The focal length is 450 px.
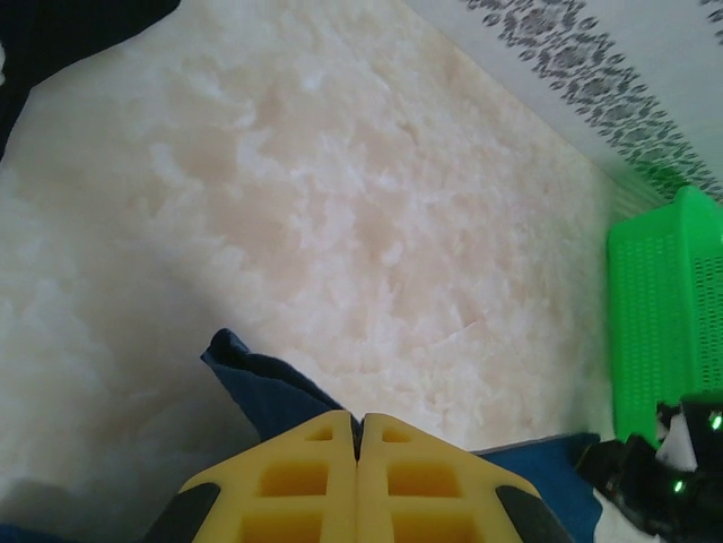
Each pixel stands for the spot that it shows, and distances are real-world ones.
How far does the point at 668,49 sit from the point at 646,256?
257 millimetres

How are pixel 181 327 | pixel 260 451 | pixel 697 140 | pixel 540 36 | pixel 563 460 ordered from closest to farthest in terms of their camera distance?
pixel 260 451 < pixel 181 327 < pixel 540 36 < pixel 563 460 < pixel 697 140

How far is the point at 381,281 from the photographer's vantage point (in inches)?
13.21

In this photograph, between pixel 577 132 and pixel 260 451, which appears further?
pixel 577 132

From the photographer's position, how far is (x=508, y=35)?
0.401 meters

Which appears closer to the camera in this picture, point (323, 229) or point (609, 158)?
point (323, 229)

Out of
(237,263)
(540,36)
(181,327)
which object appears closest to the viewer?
(181,327)

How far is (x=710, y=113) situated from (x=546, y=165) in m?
0.173

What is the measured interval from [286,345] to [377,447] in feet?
0.691

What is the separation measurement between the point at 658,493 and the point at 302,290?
0.372 m

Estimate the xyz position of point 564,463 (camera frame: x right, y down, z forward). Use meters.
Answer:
(0.228, 0.203, 0.477)

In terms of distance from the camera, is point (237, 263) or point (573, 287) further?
point (573, 287)

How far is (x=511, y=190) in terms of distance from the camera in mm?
462

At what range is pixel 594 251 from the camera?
0.582 m

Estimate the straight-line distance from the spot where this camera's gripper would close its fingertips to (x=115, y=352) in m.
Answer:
0.172

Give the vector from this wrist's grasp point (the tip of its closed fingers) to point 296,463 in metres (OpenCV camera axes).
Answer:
(-0.010, -0.004, -0.022)

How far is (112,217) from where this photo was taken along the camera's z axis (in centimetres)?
22.2

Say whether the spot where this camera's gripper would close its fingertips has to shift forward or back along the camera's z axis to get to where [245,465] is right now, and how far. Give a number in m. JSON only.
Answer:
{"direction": "back", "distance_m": 0.025}

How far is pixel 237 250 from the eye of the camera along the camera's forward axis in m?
0.264

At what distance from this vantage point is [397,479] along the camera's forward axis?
7.2 cm

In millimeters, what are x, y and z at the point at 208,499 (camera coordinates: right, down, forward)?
(-20, 31, 60)

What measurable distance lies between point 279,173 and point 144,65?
0.311ft

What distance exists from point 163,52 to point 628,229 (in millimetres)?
581

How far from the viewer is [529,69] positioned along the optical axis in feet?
1.446

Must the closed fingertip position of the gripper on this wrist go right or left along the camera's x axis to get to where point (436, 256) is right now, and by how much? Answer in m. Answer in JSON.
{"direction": "right", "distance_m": 0.069}

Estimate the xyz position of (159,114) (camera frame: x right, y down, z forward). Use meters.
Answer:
(-0.106, -0.087, 0.241)

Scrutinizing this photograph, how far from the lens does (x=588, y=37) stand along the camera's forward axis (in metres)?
0.393
